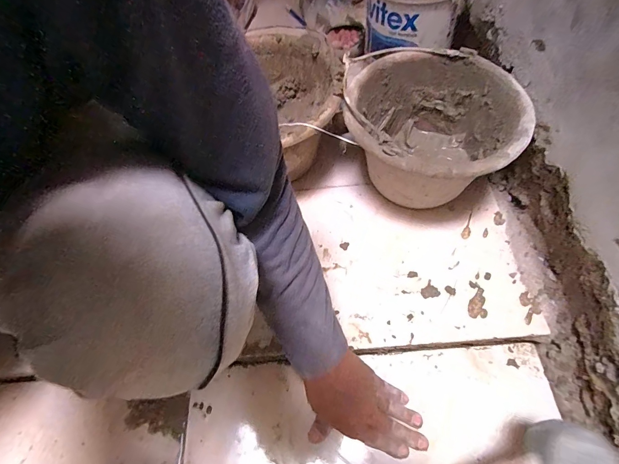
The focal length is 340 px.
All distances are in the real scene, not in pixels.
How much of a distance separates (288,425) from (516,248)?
42.2 cm

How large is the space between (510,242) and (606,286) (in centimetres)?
16.2

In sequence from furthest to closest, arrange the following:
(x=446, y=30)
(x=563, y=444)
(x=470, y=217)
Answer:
(x=446, y=30), (x=470, y=217), (x=563, y=444)

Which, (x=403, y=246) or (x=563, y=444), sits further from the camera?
(x=403, y=246)

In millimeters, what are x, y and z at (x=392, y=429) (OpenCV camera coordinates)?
(105, 247, 429)

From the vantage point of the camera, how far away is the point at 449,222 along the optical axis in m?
0.559

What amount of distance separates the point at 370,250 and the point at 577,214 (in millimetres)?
268

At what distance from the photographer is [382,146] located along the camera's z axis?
0.435 metres

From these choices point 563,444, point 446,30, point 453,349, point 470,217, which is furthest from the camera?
point 446,30

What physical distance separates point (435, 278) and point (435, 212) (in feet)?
0.402

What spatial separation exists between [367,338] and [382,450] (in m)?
0.134

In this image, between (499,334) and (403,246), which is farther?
(403,246)

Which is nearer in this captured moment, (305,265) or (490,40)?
(305,265)

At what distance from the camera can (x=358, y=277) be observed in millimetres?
519

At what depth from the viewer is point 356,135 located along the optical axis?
46.0cm

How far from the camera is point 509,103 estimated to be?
48.5 cm

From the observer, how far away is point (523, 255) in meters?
0.514

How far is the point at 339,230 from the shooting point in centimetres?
56.6

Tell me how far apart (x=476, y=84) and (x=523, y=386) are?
44.8cm

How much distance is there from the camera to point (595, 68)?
353 millimetres

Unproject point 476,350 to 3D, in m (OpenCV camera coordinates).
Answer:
(0.244, 0.173, 0.497)

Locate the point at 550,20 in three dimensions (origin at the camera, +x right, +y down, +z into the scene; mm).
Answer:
(301, -264, 417)

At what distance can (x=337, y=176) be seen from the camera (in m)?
0.622
